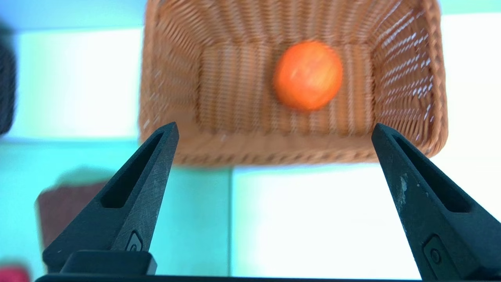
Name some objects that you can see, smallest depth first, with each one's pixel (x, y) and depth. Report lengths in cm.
- black object: [450, 236]; 6.7 cm
- orange fruit: [308, 75]; 27.1 cm
- dark brown object: [58, 207]; 27.9 cm
- brown wicker basket: [208, 65]; 33.5 cm
- black object: [8, 78]; 35.8 cm

